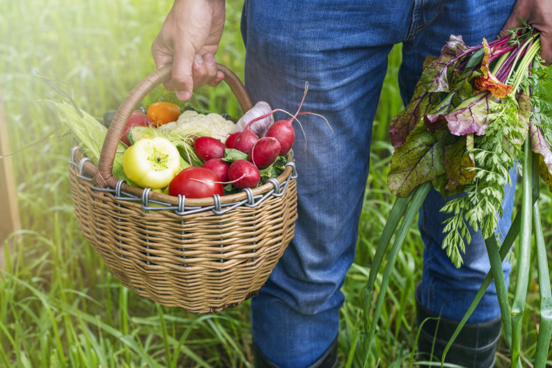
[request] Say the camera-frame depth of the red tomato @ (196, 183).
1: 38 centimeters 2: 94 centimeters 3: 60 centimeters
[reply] 2
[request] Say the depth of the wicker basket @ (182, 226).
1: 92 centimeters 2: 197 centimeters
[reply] 1
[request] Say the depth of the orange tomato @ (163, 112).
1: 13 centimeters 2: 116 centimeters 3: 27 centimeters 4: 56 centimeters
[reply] 2
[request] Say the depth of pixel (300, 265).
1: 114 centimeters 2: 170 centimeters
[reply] 1
